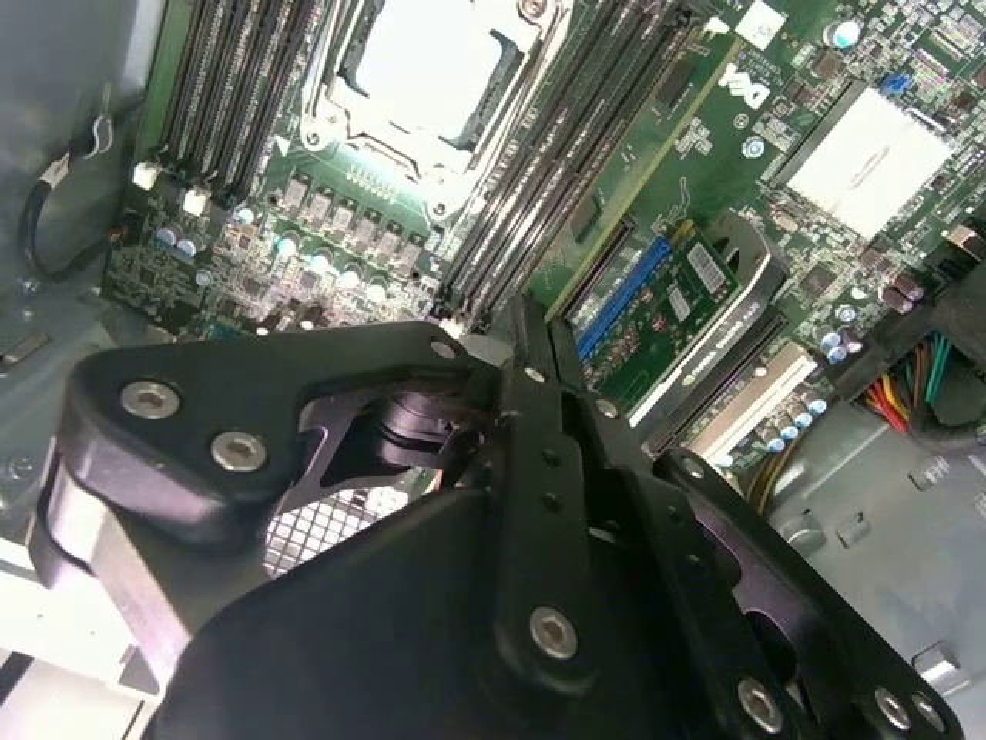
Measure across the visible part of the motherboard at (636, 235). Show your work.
Real size ≈ 35.2 cm
Opposite edges: (117, 235), (959, 235)
Apparent size = 959 − 117 = 842 px
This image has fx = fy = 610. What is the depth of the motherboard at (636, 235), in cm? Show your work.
Distance = focal length × real size / apparent size = 610 × 35.2 / 842 = 25.5 cm
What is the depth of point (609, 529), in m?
0.101
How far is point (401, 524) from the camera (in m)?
0.080
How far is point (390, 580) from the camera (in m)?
0.071
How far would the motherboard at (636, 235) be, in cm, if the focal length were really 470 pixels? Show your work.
Distance = focal length × real size / apparent size = 470 × 35.2 / 842 = 19.6 cm
